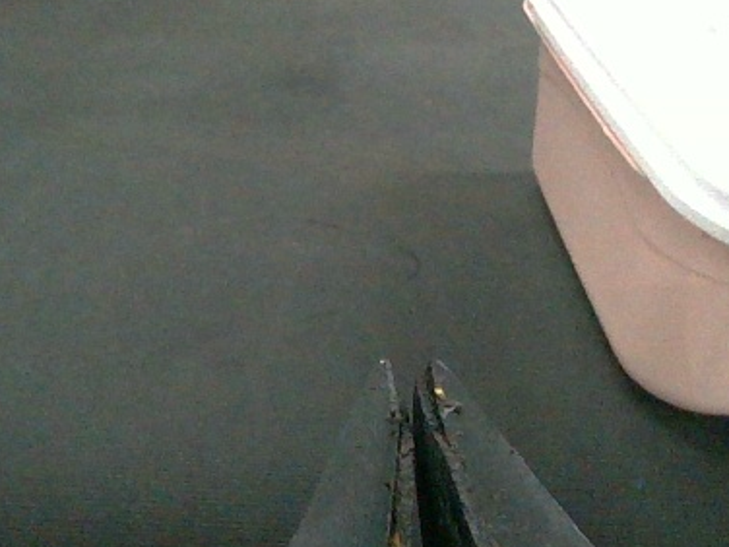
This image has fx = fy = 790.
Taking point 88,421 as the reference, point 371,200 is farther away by 19.0 cm.
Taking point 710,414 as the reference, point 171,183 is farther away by 19.7 cm.
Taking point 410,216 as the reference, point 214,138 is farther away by 9.8 cm.
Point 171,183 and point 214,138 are 8.4 cm apart.
